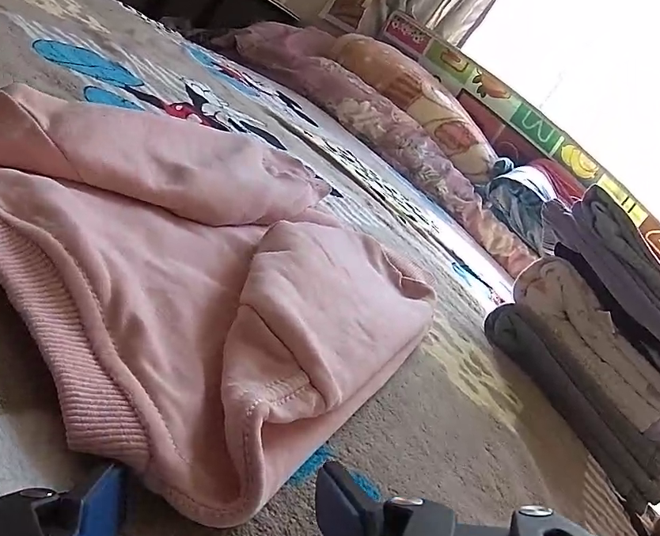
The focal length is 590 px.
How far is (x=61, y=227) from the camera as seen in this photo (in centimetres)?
18.6

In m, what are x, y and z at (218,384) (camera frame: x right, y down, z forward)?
(-0.037, 0.039, 0.194)

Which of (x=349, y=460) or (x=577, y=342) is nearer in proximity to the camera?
(x=349, y=460)

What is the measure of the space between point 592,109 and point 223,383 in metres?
1.891

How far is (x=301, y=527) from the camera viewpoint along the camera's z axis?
0.558ft

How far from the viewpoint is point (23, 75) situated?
323mm

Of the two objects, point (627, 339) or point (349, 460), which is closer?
point (349, 460)

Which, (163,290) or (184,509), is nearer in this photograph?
(184,509)

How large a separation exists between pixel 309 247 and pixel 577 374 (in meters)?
0.357

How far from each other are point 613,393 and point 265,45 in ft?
4.637

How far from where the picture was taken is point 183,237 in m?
0.269

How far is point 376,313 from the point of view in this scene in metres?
0.303

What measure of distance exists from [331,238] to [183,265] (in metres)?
0.115

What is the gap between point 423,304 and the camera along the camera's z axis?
391 millimetres

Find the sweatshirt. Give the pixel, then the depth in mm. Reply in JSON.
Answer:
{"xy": [149, 242], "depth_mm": 242}

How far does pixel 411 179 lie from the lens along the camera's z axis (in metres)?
1.413

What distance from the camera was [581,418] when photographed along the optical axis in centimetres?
51.3

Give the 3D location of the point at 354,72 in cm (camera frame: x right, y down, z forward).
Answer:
(8.4, -54.8, 160.1)
